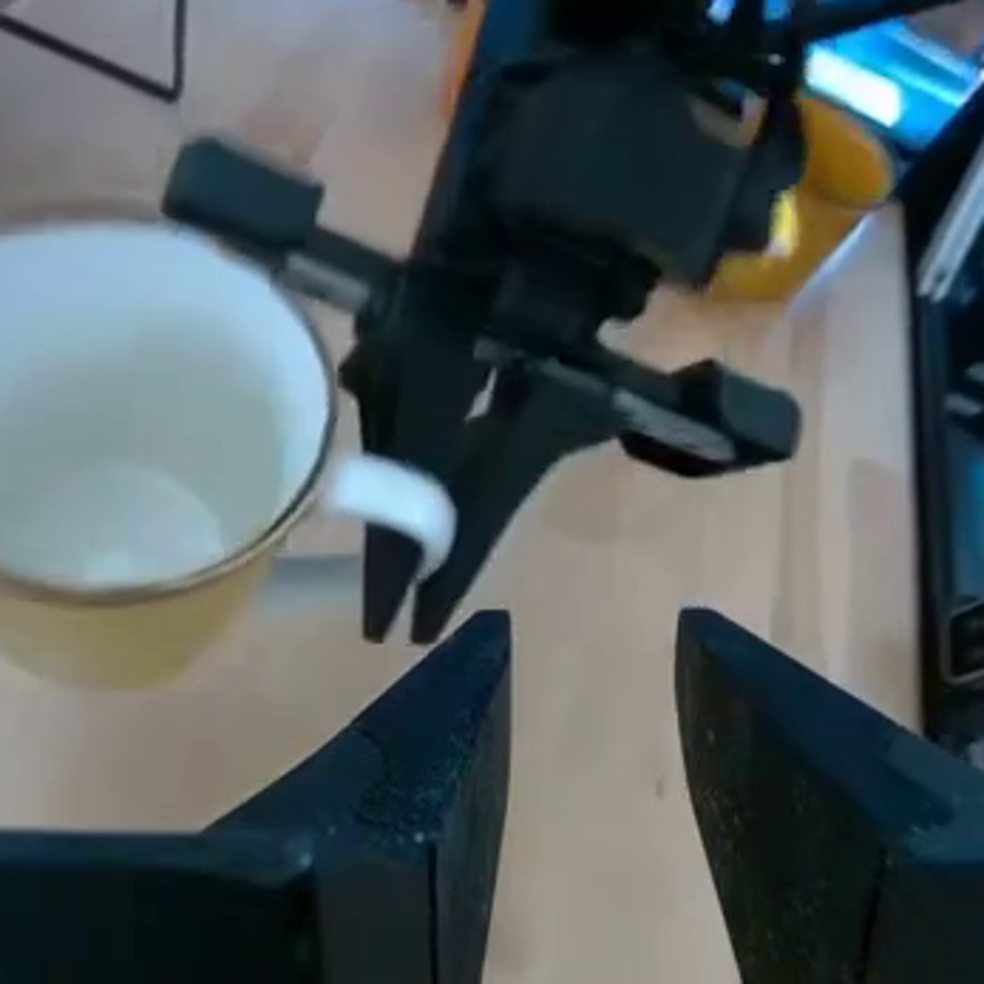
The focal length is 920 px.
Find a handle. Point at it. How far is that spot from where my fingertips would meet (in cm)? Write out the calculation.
Where the fingertips would meet: at (589, 644), depth ≈ 11.0 cm
Handle: at (378, 492), depth ≈ 22.0 cm
Forward = object depth - fingertip depth = 22.0 - 11.0 = 11.0 cm
Right of the fingertips ≈ -4.0 cm
Down from the fingertips ≈ -1.7 cm
Total distance = sqrt(forward^2 + right^2 + down^2) = sqrt(11.0^2 + (-4.0)^2 + (-1.7)^2) = 11.8 cm
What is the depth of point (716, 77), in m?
0.224
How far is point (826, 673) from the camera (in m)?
0.479
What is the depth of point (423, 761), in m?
0.068
